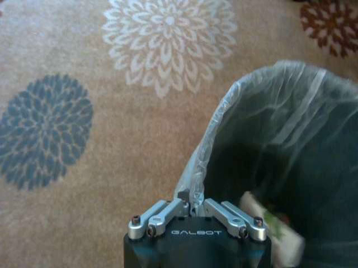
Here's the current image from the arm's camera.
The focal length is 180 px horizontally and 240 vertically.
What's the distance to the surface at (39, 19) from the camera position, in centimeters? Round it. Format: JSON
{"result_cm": 60}

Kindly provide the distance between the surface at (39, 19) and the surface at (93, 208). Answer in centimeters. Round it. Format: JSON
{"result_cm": 52}

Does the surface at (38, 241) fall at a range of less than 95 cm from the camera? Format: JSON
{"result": true}

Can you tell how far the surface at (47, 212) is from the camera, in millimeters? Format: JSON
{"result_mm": 415}

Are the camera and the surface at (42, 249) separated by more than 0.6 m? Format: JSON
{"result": false}

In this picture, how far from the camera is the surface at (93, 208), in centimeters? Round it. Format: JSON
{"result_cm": 42}

